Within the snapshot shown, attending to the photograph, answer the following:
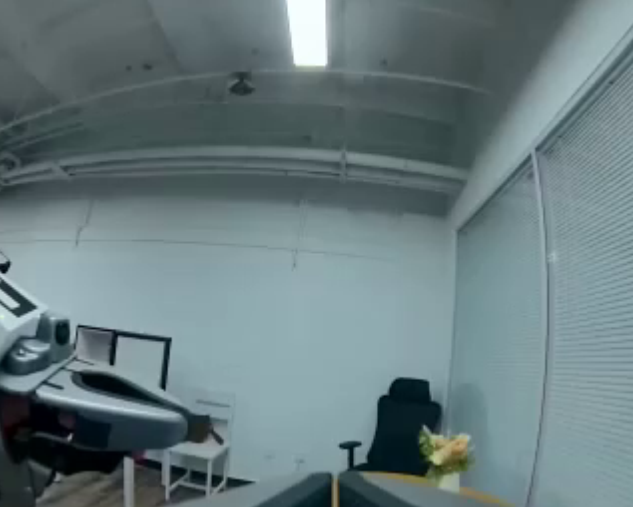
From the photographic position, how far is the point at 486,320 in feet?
5.516

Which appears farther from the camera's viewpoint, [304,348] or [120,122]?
[120,122]

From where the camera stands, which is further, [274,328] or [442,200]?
[442,200]

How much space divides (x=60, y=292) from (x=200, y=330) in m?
1.893

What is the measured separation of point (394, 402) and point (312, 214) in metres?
1.814

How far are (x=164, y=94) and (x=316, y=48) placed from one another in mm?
1896

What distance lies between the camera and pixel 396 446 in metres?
1.908

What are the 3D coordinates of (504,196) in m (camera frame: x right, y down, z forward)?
(1.134, -0.389, 1.702)

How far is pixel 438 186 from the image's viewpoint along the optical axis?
2.444m

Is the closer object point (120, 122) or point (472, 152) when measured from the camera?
point (472, 152)

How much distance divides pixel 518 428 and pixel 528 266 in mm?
801

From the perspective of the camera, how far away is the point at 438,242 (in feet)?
8.766

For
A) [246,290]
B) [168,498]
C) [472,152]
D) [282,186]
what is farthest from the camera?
[282,186]

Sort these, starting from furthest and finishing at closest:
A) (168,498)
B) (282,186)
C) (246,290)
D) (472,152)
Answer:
(282,186) > (246,290) > (472,152) > (168,498)

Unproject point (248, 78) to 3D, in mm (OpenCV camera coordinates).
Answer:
(-449, -1183, 1963)

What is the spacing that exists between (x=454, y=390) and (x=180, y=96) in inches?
137.78

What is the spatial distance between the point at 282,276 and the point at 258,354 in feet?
2.352

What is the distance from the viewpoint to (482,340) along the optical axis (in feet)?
5.520

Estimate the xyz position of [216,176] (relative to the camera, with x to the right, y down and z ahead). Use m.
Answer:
(-1.025, -0.817, 3.122)

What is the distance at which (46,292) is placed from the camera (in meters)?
2.872

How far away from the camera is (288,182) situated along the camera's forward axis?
301.8cm

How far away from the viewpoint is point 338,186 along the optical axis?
9.711ft

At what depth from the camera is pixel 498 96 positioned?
1862 mm
